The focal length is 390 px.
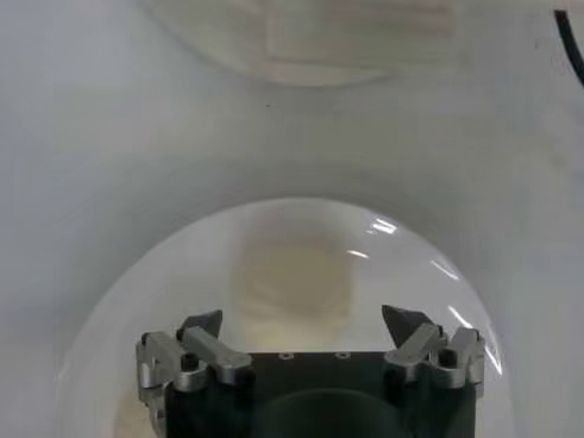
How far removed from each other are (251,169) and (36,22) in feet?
0.566

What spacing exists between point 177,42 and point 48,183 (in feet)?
0.428

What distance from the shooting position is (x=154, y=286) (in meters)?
0.245

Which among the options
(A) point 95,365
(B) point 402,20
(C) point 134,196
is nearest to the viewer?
(A) point 95,365

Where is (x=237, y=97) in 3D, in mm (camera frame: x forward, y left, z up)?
(280, 39, 87)

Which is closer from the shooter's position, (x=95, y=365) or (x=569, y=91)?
(x=95, y=365)

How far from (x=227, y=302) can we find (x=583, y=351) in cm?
29.8

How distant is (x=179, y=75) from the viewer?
0.273 meters

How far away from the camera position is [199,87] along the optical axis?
0.903ft

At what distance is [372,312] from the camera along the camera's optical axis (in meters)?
0.284

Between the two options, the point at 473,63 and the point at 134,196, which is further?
the point at 473,63

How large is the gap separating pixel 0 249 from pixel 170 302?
0.116 metres

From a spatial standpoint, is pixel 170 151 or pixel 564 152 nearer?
pixel 170 151

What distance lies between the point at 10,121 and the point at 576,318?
0.451m

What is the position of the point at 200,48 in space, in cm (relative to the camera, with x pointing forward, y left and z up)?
(27.7, 6.5, 12.0)

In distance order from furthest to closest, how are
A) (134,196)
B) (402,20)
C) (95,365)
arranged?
1. (402,20)
2. (134,196)
3. (95,365)

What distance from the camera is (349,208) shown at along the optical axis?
262mm

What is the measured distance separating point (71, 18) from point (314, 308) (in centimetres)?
25.8

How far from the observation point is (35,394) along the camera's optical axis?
249 millimetres

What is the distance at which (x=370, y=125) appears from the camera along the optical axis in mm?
298

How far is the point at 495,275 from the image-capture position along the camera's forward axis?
31.1cm

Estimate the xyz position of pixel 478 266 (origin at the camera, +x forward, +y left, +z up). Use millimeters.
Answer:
(309, -147, -37)

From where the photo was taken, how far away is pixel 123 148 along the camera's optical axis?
265 mm
